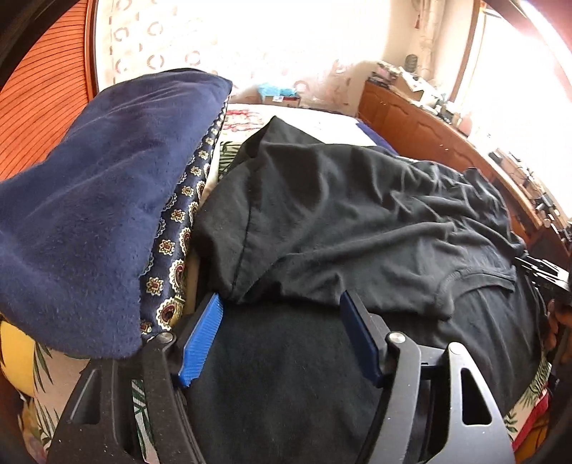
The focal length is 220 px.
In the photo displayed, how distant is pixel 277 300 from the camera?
0.122 m

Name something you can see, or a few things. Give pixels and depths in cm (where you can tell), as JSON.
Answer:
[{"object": "thick navy blanket", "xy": [89, 214]}, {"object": "black T-shirt", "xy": [358, 221], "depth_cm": 15.6}]

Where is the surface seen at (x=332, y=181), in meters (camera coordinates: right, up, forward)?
(0.041, 0.045, 0.166)

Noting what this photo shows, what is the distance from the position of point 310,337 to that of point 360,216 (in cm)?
9.6

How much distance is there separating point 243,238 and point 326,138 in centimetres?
90.0

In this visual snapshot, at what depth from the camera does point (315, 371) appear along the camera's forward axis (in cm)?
10.2

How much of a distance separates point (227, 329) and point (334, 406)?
0.072 m

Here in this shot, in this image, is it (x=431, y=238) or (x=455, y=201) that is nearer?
(x=431, y=238)

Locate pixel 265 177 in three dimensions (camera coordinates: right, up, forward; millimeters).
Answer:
(-11, 45, 156)

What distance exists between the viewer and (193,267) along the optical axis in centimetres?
11.1

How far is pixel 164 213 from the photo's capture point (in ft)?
0.324

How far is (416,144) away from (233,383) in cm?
163.1

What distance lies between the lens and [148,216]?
7.2 cm

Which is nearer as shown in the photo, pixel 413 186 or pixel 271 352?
pixel 271 352

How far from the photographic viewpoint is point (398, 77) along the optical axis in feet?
3.783

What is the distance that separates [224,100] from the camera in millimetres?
169

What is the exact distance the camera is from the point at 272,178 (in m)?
0.158

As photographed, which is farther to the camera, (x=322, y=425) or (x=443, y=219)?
(x=443, y=219)
